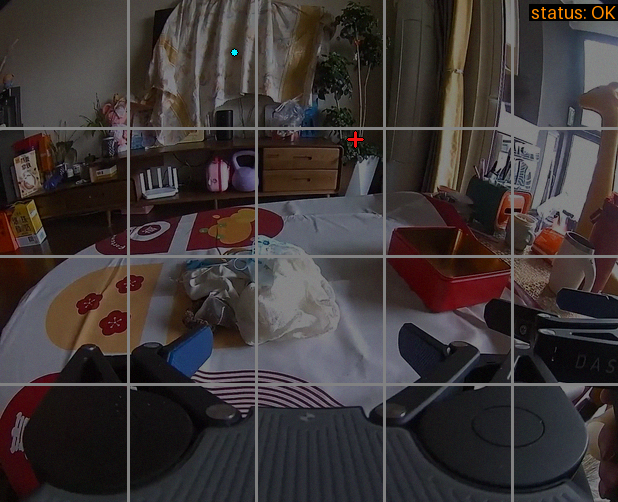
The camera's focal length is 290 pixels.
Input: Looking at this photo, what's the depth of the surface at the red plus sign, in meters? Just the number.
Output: 1.91
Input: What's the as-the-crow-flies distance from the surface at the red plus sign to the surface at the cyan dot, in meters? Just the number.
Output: 1.05
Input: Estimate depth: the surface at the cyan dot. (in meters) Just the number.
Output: 1.49
